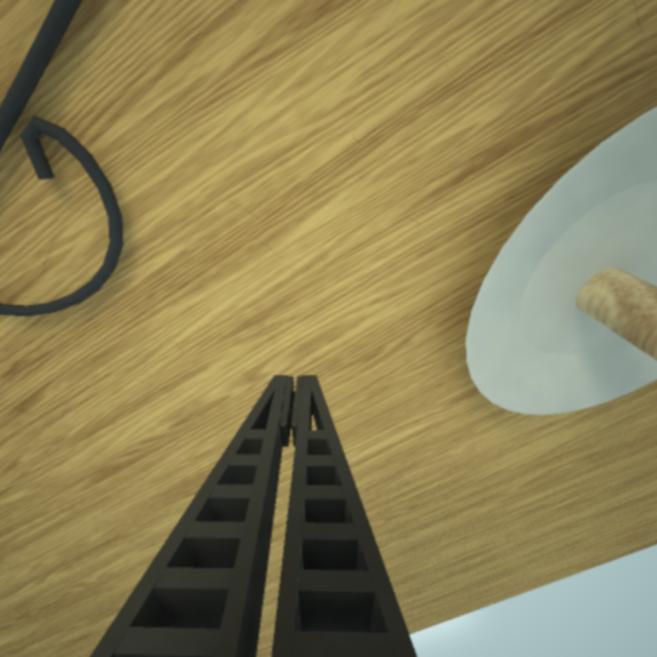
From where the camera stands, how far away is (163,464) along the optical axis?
0.250m

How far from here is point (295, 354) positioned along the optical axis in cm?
21.3

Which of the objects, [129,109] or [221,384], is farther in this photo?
[221,384]

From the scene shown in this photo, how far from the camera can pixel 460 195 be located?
17.4 cm

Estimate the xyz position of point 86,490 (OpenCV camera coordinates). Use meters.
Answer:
(-0.185, 0.124, 0.251)

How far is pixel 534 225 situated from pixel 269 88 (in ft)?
0.457

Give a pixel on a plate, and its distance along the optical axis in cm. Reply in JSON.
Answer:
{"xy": [587, 232], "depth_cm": 19.8}

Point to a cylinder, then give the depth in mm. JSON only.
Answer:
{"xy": [653, 321], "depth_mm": 184}

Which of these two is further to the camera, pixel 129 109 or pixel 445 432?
pixel 445 432

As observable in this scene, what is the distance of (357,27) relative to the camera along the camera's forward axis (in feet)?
0.421

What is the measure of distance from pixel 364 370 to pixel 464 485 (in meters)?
0.220

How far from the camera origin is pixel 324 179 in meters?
0.157

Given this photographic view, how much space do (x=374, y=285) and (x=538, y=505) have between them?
0.408 m

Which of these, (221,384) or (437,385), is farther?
(437,385)

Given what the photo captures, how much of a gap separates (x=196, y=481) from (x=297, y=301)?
184 millimetres

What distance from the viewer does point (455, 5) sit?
13.0cm

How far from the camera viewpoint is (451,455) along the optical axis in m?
0.319

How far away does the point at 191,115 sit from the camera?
133 millimetres

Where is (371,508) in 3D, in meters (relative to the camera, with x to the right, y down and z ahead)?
(0.044, 0.188, 0.350)
